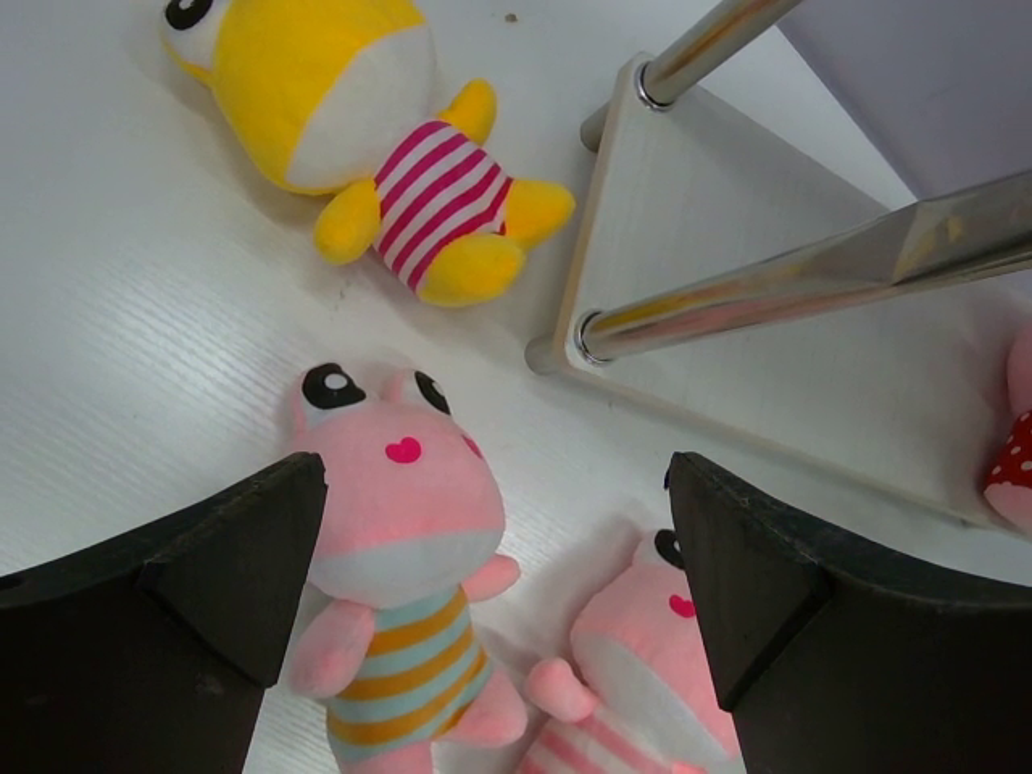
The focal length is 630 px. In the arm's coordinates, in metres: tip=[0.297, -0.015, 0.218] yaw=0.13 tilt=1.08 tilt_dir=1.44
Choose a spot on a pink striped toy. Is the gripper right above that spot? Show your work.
Pink striped toy: pixel (403, 516)
Going straight down, the gripper lands at: (373, 472)
Gap right in the image: about 0.012 m
Gap up in the image: about -0.018 m
Image right, in the arm's axes = (cos(yaw), sin(yaw)) = (cos(0.13), sin(0.13)) = (0.992, 0.130)
Image up, in the arm's axes = (-sin(yaw), cos(yaw)) = (-0.130, 0.992)
Move = gap right * image right + gap up * image up = 0.012 * (0.992, 0.130) + (-0.018) * (-0.130, 0.992) = (0.014, -0.016) m
New position = tip + move = (0.297, -0.015) + (0.014, -0.016) = (0.311, -0.031) m
Length of the move = sqrt(0.014^2 + (-0.016)^2) = 0.021 m
Lined up (within 0.02 m)? 0.021 >= 0.02, so no
